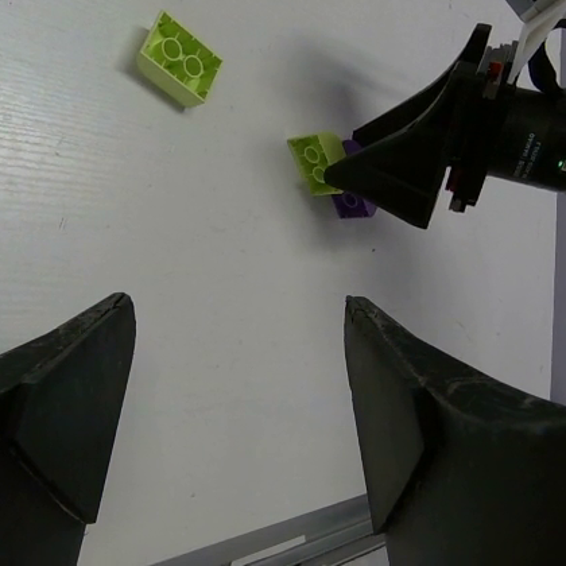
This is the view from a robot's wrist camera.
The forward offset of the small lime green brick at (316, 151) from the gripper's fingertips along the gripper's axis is 8.2 inches.
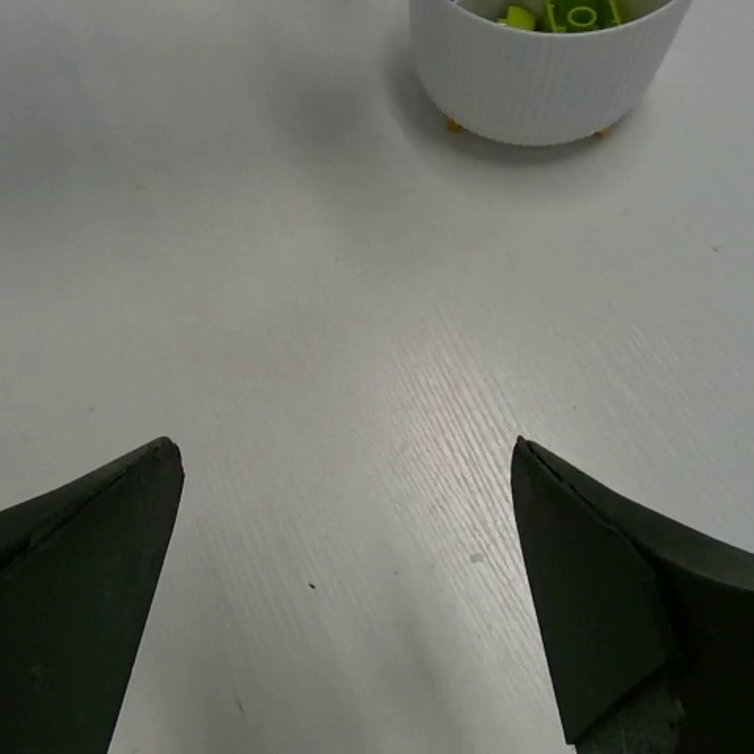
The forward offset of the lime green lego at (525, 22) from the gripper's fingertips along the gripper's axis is 10.2 inches.
